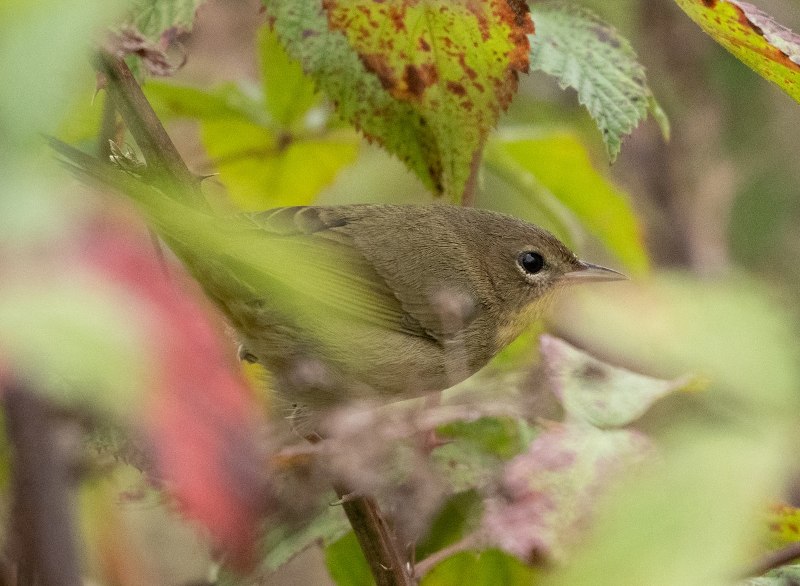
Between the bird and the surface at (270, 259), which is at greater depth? The bird.
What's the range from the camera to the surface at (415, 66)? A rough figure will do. About 22 centimetres.
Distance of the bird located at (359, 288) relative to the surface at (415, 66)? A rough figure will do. About 6 centimetres.
